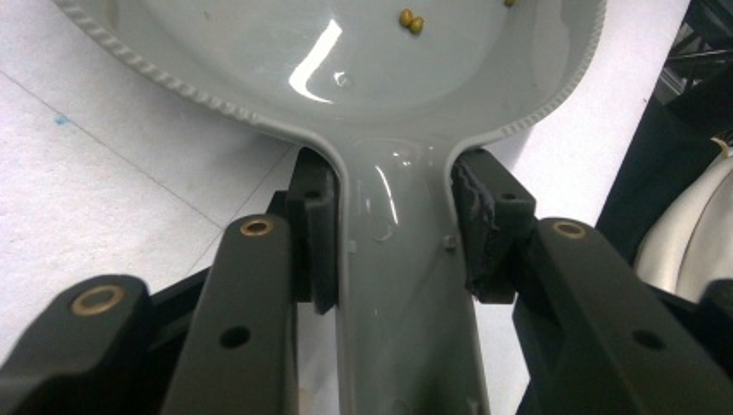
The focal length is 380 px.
I want to know how far the spot at x=588, y=232 is from the camera. (Unit: m) Leave out the unit. 0.076
If I'm looking through this camera, how far away is the spot at x=337, y=265? (Unit: m) Leave out the unit. 0.085
For this photo, is the spot at x=445, y=111 or the spot at x=161, y=372 closer to the camera? spot at x=161, y=372
Say which is nearer to the lens: the spot at x=732, y=168 or the spot at x=208, y=114. spot at x=208, y=114
